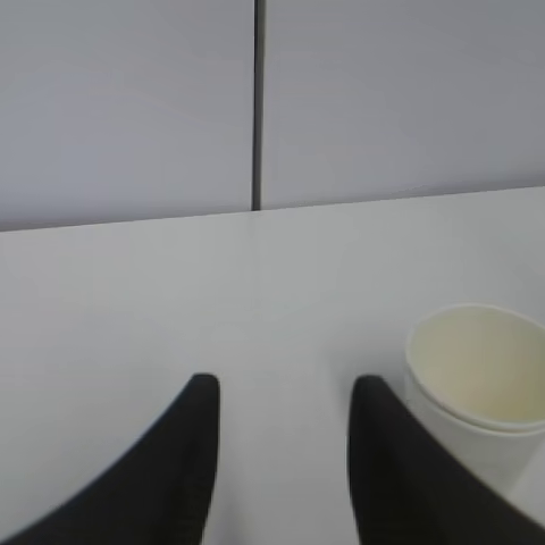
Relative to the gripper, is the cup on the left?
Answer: no
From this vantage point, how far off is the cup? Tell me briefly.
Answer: In this image, the depth of the cup is roughly 0.292 m.
